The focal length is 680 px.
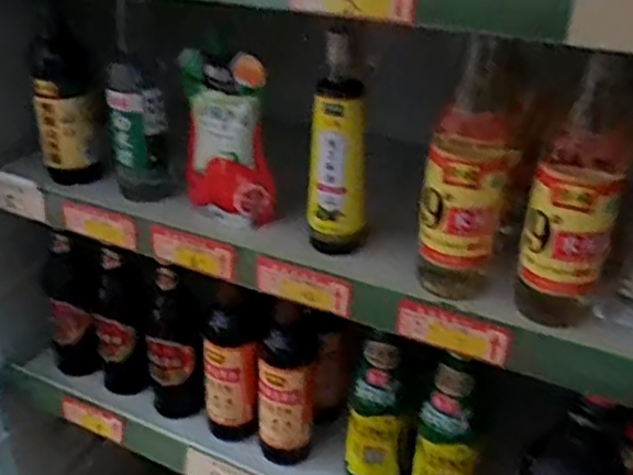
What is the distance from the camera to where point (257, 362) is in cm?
75.5

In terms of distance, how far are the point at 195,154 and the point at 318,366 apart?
12.07 inches

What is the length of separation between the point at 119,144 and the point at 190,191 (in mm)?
96

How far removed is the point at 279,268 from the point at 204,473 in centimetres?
31.0

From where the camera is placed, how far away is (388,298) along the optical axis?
22.95 inches

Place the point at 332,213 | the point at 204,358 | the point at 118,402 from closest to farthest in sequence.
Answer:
the point at 332,213 < the point at 204,358 < the point at 118,402

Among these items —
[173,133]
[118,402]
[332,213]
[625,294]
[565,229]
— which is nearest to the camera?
[565,229]

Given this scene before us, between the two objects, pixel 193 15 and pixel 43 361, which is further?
pixel 43 361

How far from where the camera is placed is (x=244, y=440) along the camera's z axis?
83.0cm

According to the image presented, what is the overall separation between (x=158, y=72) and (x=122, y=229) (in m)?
0.165

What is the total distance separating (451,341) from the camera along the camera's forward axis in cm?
56.5

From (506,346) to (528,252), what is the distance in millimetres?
78

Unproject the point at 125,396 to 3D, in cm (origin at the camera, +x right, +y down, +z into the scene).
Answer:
(-24.8, 20.7, 88.3)

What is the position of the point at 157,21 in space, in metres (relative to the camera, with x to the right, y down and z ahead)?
(-0.154, -0.209, 0.658)

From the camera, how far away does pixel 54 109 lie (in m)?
0.743

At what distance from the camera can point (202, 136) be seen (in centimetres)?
68.9

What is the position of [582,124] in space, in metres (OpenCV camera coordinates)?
(0.217, -0.092, 0.553)

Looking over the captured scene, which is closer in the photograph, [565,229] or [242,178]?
[565,229]

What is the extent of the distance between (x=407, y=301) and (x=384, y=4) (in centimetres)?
24.0

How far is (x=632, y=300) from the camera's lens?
0.558 metres

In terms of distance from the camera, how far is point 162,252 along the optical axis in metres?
0.694

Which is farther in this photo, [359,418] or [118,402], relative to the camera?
[118,402]

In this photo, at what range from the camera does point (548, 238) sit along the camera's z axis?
0.530 m
